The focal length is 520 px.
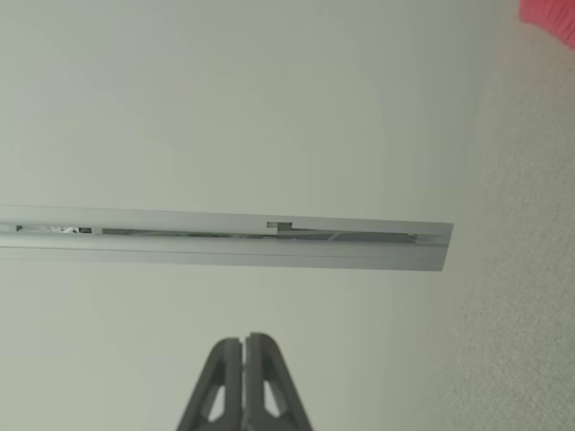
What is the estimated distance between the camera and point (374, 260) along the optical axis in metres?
0.750

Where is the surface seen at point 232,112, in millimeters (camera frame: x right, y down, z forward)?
(-70, -129, 660)

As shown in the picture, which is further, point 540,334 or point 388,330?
point 388,330

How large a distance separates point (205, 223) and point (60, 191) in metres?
0.201

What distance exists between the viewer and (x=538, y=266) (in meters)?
0.285

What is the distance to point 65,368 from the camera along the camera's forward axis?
0.775 metres

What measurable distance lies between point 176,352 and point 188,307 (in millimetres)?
85

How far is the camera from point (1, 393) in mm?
785

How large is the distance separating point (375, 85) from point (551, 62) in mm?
370

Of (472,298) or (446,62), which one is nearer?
(472,298)

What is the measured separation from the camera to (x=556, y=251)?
267mm

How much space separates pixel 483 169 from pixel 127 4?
0.442 meters

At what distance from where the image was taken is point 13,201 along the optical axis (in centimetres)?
68.3

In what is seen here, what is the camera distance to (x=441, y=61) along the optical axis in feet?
2.135

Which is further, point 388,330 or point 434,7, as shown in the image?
point 388,330

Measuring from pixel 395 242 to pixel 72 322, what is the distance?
490 mm

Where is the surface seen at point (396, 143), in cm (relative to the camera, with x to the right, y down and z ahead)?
(13.6, -9.0, 68.9)

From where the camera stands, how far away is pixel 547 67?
30.2 cm

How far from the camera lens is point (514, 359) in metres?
0.300

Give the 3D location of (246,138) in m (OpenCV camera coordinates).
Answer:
(-0.054, -0.098, 0.675)

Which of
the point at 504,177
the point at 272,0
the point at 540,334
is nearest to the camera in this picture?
the point at 540,334

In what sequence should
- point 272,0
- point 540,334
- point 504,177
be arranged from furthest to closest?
point 272,0 > point 504,177 > point 540,334

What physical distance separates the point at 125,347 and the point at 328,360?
320mm
